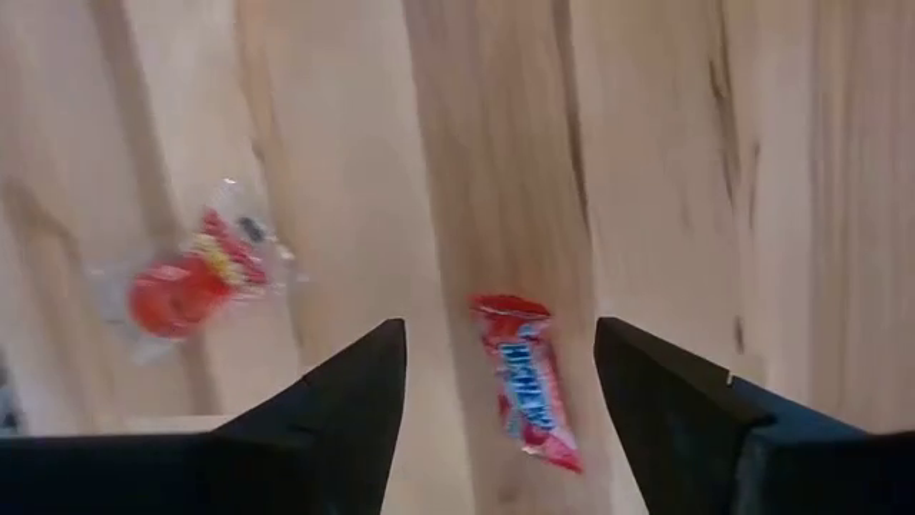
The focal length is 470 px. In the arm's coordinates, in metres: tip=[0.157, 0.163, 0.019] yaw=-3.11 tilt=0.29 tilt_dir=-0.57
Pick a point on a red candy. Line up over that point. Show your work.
Red candy: at (528, 379)
Spot straight below the gripper: (526, 303)
Gap right in the picture ~ 0.001 m
Gap up in the picture ~ -0.024 m
Picture right, in the arm's axes = (cos(yaw), sin(yaw)) = (cos(-3.11), sin(-3.11)) = (-1.000, -0.032)
Picture up, in the arm's axes = (-sin(yaw), cos(yaw)) = (0.032, -1.000)
Move = gap right * picture right + gap up * picture up = 0.001 * (-1.000, -0.032) + (-0.024) * (0.032, -1.000) = (-0.002, 0.024) m
Target = tip + move = (0.157, 0.163) + (-0.002, 0.024) = (0.155, 0.187) m
Length of the move = sqrt((-0.002)**2 + 0.024**2) = 0.024 m
Lined up to begin with (within 0.02 m)? 0.024 >= 0.02, so no
